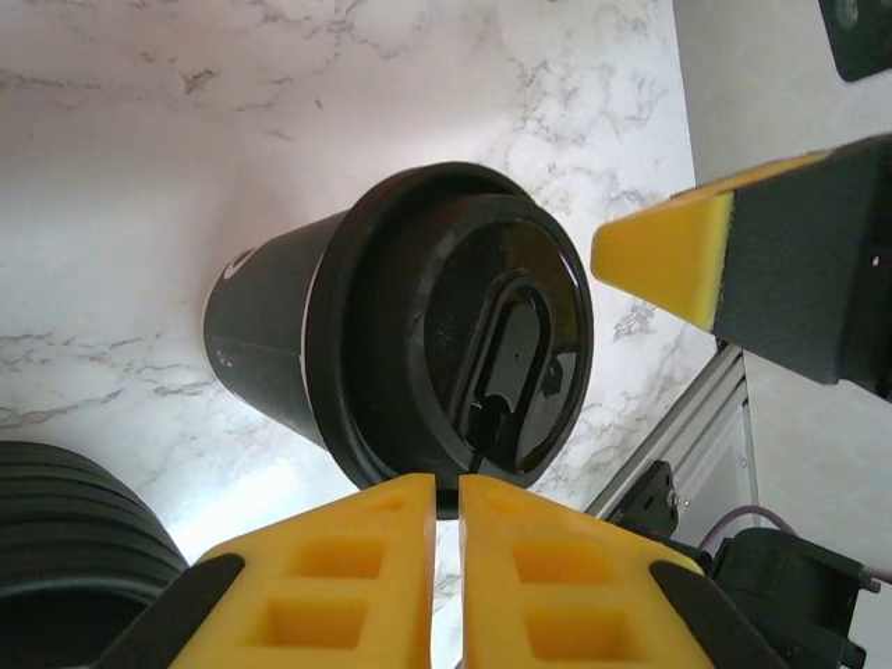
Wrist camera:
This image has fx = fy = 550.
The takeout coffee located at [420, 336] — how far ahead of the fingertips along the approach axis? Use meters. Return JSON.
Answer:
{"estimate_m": 0.024}
